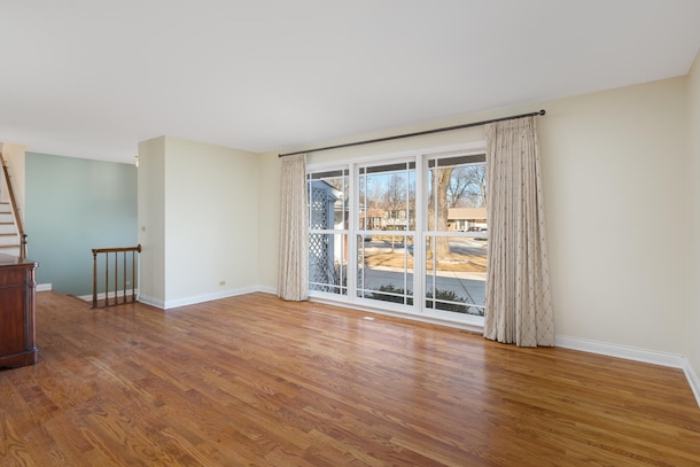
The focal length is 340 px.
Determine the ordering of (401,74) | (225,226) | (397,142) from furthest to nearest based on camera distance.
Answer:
(225,226) → (397,142) → (401,74)

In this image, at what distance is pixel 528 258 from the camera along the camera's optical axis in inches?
136

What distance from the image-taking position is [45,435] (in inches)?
76.6

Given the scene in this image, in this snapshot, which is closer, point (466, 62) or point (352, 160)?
point (466, 62)

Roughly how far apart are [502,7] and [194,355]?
366 cm

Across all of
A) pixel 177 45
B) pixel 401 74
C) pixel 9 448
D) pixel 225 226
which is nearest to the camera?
pixel 9 448

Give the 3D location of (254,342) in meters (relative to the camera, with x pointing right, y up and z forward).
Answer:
(-1.02, -1.16, 3.55)

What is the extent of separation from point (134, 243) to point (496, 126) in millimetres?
7977

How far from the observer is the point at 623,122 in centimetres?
313

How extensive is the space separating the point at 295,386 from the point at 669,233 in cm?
344

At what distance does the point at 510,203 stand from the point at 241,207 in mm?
4345

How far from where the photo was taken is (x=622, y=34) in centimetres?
229

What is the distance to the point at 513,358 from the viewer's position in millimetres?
3166

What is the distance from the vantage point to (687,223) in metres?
2.86

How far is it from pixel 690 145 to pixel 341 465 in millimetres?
3607

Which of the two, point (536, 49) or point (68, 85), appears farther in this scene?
point (68, 85)

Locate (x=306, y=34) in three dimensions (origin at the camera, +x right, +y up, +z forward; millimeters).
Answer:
(-296, 1357, 2298)

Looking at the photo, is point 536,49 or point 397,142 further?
point 397,142

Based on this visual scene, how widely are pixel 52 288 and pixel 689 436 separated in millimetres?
8889

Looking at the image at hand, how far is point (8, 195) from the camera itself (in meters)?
6.00

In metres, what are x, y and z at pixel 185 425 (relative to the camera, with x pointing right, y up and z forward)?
(-1.02, -1.19, 2.07)

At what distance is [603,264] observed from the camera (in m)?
3.23

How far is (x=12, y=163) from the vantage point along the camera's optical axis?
6.04 m
